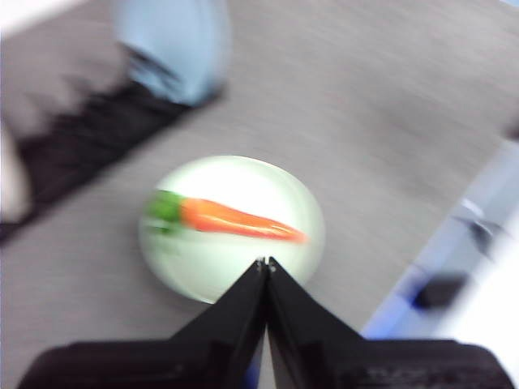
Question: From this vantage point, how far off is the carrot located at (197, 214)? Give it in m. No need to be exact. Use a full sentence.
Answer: The estimated depth of the carrot located at (197, 214) from the camera is 0.45 m.

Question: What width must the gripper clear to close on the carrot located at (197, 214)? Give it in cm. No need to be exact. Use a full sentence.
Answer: The width of the carrot located at (197, 214) is 3 cm.

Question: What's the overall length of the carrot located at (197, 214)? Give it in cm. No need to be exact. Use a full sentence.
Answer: The maximum extent of the carrot located at (197, 214) is roughly 22 cm.

